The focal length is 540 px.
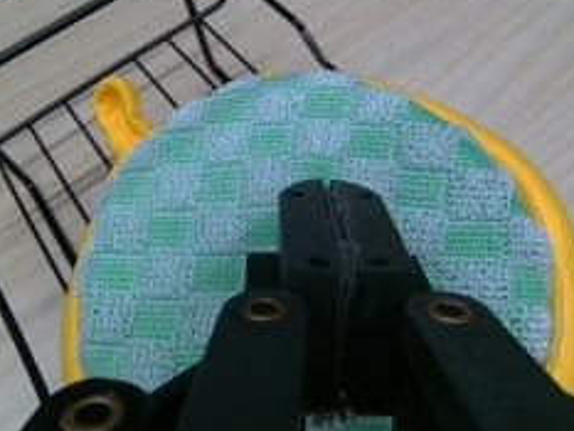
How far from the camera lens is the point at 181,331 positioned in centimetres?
12.3

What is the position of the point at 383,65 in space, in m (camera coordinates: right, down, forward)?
(0.045, -0.071, 0.252)

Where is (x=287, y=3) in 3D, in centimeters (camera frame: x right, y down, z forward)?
(0.0, -11.3, 28.1)

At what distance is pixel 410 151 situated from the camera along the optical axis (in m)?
0.138

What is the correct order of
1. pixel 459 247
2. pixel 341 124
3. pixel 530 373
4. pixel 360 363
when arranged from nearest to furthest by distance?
pixel 530 373 < pixel 360 363 < pixel 459 247 < pixel 341 124

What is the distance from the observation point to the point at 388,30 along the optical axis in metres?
0.262

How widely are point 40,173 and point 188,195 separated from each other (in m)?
0.141

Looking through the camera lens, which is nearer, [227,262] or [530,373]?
[530,373]

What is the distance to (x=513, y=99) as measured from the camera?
23.3cm

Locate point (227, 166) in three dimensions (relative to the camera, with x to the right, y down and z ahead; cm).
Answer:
(-1.6, -1.3, 14.5)

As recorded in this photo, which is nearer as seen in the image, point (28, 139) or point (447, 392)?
point (447, 392)

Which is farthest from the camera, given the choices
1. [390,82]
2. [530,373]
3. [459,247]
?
[390,82]

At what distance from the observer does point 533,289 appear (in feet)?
0.380

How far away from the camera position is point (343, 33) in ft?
0.873

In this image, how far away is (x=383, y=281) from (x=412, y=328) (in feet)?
0.036

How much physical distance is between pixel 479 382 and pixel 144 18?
284 millimetres

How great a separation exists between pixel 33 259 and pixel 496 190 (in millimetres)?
189

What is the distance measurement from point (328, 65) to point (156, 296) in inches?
4.38

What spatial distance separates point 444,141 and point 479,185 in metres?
0.015

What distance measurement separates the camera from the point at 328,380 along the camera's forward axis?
0.085 meters

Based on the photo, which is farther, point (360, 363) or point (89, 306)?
point (89, 306)

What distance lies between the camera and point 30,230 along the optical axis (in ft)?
0.773

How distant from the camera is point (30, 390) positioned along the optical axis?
201mm
